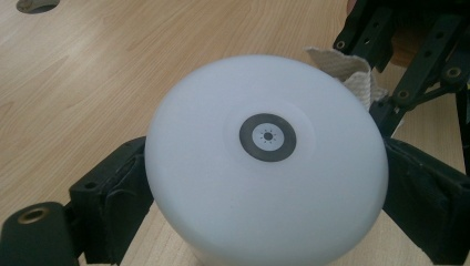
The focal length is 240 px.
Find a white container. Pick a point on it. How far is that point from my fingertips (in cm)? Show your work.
Where the fingertips would meet: pixel (255, 149), depth ≈ 11.4 cm
White container: pixel (266, 156), depth ≈ 6.9 cm
Ahead = object depth - fingertip depth = 6.9 - 11.4 = -4.5 cm
Right of the fingertips ≈ -0.1 cm
Down from the fingertips ≈ -0.1 cm
Distance = √(ahead² + right² + down²) = √((-4.5)² + (-0.1)² + (-0.1)²) = 4.5 cm
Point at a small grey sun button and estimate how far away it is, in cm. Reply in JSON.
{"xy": [268, 135], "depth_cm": 7.1}
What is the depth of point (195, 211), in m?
0.062
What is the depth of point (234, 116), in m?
0.074
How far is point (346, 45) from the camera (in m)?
0.153
